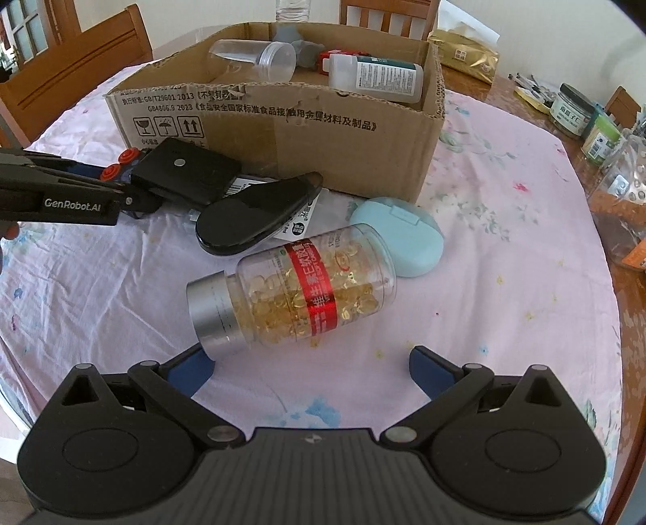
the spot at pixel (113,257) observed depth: 177 mm
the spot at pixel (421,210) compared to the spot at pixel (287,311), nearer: The spot at pixel (287,311)
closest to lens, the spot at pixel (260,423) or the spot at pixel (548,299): The spot at pixel (260,423)
